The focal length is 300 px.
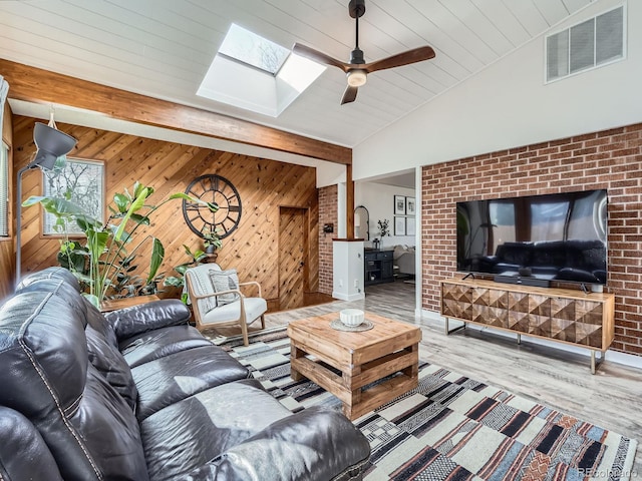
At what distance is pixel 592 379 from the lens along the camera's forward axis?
2.55 metres

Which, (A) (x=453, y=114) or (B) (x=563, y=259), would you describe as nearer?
(B) (x=563, y=259)

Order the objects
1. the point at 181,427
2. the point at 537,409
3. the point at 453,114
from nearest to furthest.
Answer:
the point at 181,427
the point at 537,409
the point at 453,114

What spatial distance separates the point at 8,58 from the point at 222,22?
74.8 inches

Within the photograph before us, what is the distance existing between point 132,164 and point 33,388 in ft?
14.8

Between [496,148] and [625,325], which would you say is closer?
[625,325]

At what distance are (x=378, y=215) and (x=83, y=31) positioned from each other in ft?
20.9

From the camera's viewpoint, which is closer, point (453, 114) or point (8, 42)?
point (8, 42)

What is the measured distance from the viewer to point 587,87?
298 cm

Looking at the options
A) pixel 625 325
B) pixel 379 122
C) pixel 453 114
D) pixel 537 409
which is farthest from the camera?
pixel 379 122

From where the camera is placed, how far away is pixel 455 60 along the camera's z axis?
3543 millimetres

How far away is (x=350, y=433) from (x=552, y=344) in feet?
11.0

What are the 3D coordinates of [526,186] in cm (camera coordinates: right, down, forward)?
(238, -62, 346)

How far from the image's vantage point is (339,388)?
205 cm

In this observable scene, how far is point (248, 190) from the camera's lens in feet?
18.0

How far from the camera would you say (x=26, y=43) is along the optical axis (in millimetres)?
2502

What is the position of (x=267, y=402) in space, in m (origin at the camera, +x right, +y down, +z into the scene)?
(-0.25, 0.76, 1.40)

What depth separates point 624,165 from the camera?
9.29ft

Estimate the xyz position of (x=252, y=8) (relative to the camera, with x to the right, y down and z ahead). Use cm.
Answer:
(-58, -197, 253)

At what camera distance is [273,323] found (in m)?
4.16

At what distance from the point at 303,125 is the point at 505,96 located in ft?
8.59

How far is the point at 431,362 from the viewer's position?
288 cm

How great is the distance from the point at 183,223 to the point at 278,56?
9.42 ft
